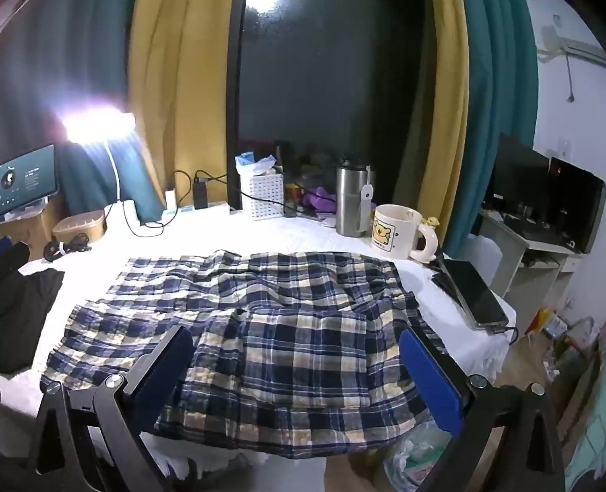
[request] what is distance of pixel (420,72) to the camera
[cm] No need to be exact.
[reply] Depth: 63 centimeters.
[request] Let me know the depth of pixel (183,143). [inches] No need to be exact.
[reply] Its depth is about 22 inches.
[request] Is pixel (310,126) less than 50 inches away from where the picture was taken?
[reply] Yes.
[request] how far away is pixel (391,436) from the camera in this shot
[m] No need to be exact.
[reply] It's 0.17 meters away.
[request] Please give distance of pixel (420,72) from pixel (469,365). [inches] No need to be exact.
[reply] approx 34 inches
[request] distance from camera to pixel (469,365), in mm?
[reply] Somewhere near 262 millimeters.
